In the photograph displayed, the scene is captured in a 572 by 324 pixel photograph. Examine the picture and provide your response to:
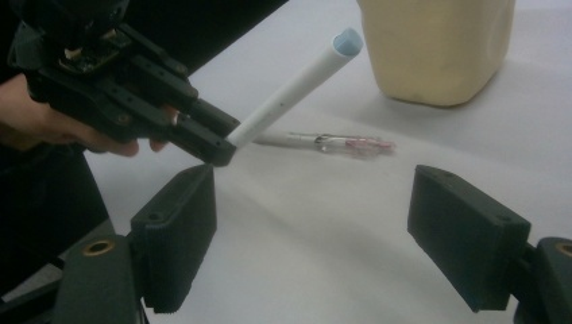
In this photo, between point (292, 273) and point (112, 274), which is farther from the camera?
point (292, 273)

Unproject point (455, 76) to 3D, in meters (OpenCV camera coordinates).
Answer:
(0.117, -0.059, 0.201)

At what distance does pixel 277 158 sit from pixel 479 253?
8.17 inches

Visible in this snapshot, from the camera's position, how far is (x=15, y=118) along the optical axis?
0.199 metres

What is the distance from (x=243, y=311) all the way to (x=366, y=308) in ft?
0.245

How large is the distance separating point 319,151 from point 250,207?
7.5 centimetres

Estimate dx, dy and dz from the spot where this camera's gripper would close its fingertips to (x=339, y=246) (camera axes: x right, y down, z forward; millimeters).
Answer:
(25, 47, 74)

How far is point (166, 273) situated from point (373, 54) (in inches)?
8.83

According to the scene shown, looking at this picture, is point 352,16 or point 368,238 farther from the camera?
point 352,16

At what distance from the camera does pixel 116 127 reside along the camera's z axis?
169 millimetres

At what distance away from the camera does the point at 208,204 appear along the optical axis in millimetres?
91

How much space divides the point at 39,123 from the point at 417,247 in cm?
25.3

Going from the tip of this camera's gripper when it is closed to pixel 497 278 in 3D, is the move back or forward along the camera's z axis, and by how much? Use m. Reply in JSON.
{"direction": "back", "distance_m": 0.043}

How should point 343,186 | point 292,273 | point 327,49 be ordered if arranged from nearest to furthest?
point 327,49 < point 292,273 < point 343,186

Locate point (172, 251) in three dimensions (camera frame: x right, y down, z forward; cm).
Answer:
(-2.6, 2.1, 6.7)

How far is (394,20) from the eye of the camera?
19.8cm

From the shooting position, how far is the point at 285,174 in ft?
0.823

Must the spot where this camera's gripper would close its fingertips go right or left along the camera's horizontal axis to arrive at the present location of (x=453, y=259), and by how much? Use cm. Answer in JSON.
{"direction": "right", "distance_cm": 3.8}

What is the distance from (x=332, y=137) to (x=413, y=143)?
2.51 inches

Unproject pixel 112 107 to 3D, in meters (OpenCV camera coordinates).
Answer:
(-0.101, -0.032, 0.170)

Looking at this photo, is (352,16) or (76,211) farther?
(76,211)

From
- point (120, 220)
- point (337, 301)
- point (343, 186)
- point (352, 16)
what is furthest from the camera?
point (352, 16)

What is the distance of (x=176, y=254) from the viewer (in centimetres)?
6.8

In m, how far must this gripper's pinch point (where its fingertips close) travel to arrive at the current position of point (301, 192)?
0.119

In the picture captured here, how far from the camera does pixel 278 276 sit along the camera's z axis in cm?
18.8

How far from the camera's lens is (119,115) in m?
0.169

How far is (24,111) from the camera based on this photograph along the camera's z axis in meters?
0.193
